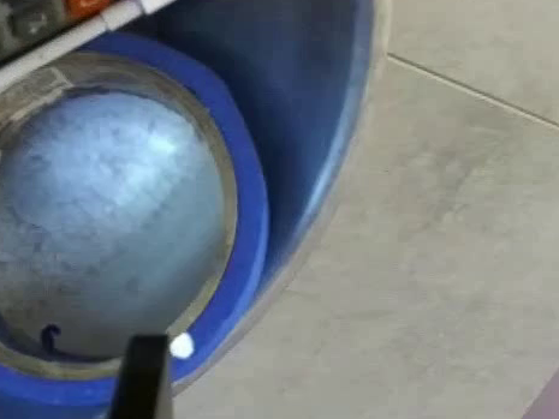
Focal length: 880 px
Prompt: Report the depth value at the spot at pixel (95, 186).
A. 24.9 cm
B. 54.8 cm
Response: A

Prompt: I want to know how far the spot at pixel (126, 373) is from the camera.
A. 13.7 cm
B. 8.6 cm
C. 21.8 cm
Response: A

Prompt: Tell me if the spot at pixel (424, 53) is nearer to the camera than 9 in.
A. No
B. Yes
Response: A

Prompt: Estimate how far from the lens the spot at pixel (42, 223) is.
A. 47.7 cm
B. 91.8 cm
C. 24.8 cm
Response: C

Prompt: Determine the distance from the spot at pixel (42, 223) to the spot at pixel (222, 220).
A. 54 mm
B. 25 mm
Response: A

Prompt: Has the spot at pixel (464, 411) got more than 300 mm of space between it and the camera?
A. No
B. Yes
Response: B

